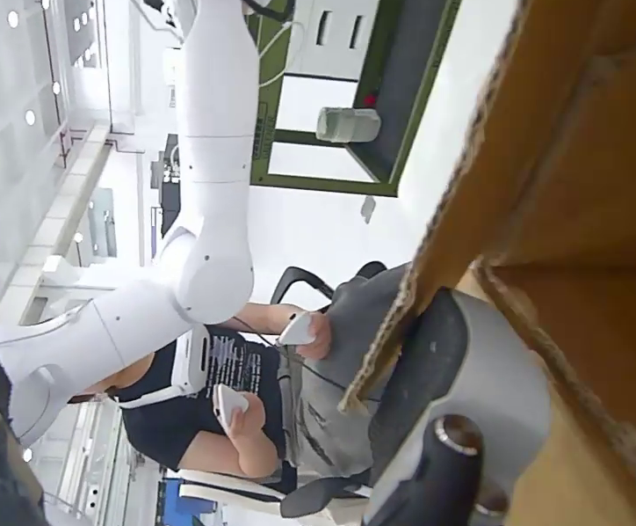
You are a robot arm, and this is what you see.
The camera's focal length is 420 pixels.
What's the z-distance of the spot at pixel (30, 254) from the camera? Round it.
471 cm.
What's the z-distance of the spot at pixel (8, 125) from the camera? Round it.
448 cm.
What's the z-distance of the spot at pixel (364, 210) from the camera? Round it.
244 cm.
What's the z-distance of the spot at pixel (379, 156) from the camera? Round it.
112 cm.
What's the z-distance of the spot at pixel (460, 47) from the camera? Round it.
52 cm.
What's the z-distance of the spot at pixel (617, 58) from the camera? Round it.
16 cm.
